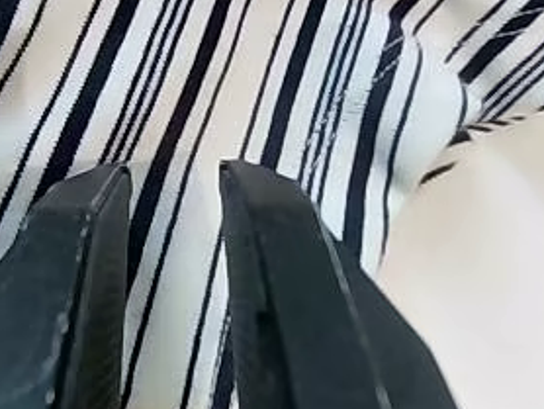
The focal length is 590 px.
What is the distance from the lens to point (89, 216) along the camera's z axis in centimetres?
7.7

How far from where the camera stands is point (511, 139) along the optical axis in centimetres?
14.1

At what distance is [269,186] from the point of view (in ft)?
0.292

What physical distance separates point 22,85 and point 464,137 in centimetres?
9.2

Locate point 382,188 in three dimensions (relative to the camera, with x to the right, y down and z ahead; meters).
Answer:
(0.021, -0.003, 0.119)

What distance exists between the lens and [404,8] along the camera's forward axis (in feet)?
0.420

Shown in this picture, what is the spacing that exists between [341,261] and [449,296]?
0.063 m

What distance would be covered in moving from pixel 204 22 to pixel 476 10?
60 millimetres

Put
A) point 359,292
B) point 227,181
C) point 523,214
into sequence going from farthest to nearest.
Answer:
point 523,214
point 227,181
point 359,292

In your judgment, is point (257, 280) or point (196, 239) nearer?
point (257, 280)

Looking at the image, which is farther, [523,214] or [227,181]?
[523,214]

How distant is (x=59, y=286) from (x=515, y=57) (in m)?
0.108

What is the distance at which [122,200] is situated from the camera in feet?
0.300

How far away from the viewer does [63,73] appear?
0.315 feet

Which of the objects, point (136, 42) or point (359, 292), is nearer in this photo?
point (359, 292)

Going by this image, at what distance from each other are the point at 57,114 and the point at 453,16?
0.281 feet

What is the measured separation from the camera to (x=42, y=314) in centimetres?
6.1

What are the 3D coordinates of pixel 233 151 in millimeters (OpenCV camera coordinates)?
(-7, -10, 110)

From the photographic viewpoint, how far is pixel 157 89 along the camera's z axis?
104 millimetres

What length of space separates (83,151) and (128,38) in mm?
22

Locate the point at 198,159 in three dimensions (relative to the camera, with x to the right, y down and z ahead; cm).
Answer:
(-1.3, -0.8, 10.7)

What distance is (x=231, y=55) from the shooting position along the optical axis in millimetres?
111

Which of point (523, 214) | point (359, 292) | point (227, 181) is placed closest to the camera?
point (359, 292)
